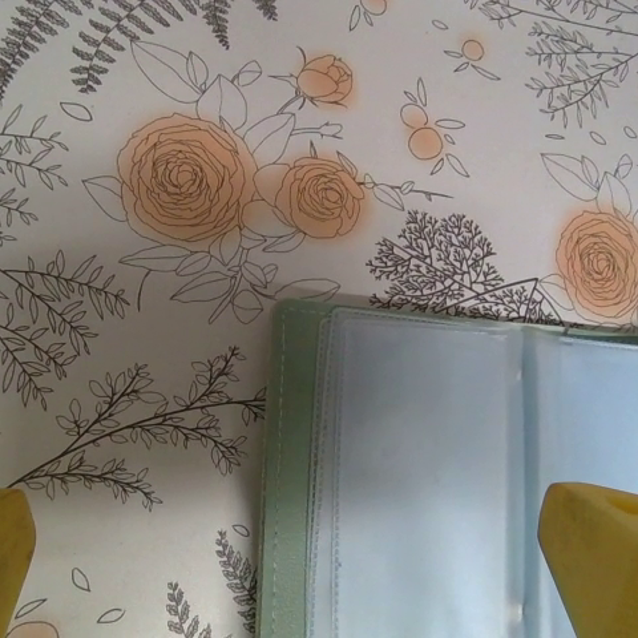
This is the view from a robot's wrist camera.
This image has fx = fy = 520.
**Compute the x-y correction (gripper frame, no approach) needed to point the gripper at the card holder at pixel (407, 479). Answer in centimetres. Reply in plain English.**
Aligning the claw with the card holder at pixel (407, 479) in the tool frame takes 3.7 centimetres right and 3.9 centimetres down.

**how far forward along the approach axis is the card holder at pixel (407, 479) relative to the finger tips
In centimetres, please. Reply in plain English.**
The along-axis distance from the fingertips to the card holder at pixel (407, 479) works out to 5.0 centimetres.

